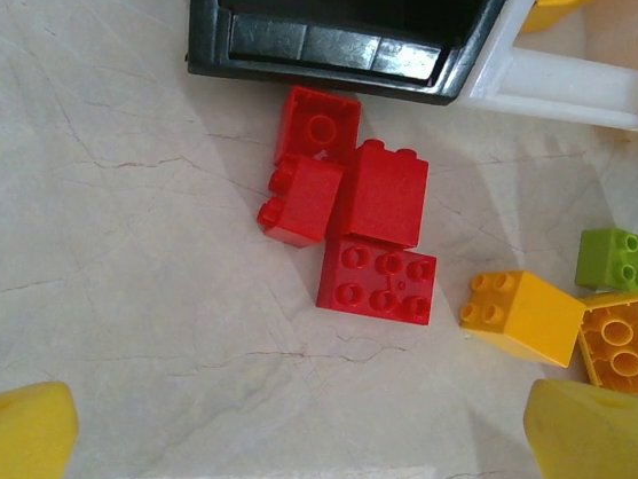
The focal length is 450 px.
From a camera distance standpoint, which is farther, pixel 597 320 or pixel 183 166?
pixel 597 320

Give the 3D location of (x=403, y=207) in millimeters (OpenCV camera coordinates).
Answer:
(36, -13, 191)

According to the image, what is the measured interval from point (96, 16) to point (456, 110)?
181 mm

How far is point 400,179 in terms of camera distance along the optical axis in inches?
7.56

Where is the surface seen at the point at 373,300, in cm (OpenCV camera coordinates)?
(2.3, 2.6, 19.4)

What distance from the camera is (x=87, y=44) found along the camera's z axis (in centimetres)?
18.7

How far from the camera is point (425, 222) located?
23.0cm

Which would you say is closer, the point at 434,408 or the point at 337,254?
the point at 337,254

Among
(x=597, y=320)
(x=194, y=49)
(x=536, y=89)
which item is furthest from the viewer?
(x=597, y=320)

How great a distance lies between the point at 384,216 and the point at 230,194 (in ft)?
0.225

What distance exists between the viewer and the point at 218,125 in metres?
0.202

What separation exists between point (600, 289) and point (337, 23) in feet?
0.647

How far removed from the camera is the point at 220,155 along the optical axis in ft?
0.660

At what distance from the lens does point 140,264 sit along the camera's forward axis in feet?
0.610

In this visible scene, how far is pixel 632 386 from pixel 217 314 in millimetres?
206

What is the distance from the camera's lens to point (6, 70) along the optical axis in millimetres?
176

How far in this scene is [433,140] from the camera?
0.777 feet

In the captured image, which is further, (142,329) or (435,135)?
(435,135)

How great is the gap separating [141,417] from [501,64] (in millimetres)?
214

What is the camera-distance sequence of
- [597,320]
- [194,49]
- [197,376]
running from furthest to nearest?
[597,320]
[197,376]
[194,49]

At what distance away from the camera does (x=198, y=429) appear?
187 millimetres

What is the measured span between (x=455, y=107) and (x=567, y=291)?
119 mm

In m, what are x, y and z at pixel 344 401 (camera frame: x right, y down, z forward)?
(0.011, 0.075, 0.208)
